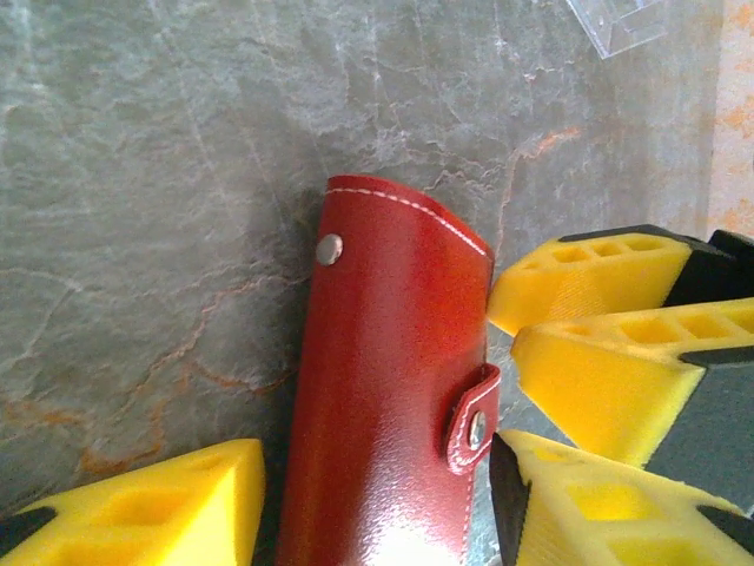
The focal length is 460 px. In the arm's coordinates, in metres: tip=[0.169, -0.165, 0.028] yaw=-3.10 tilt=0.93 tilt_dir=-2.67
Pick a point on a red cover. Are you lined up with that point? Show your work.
Red cover: at (396, 380)
Spot straight below the gripper: (377, 455)
Offset right in the image: about 0.006 m
Offset up in the image: about 0.015 m
Image right, in the arm's axes = (cos(yaw), sin(yaw)) = (cos(-3.10), sin(-3.10)) = (-0.999, -0.042)
Image up, in the arm's axes = (-sin(yaw), cos(yaw)) = (0.042, -0.999)
Move = offset right * image right + offset up * image up = 0.006 * (-0.999, -0.042) + 0.015 * (0.042, -0.999) = (-0.005, -0.015) m
Target = tip + move = (0.169, -0.165) + (-0.005, -0.015) = (0.164, -0.180) m
Length of the move = sqrt((-0.005)^2 + (-0.015)^2) = 0.016 m
Lined up (within 0.02 m)? 0.016 < 0.02, so yes
